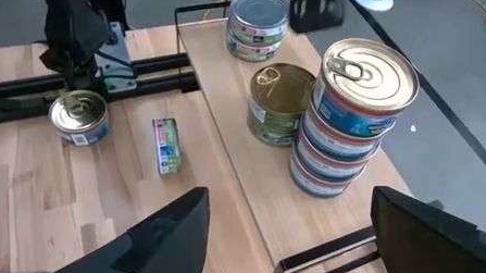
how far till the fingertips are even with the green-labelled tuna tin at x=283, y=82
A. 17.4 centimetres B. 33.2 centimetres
B
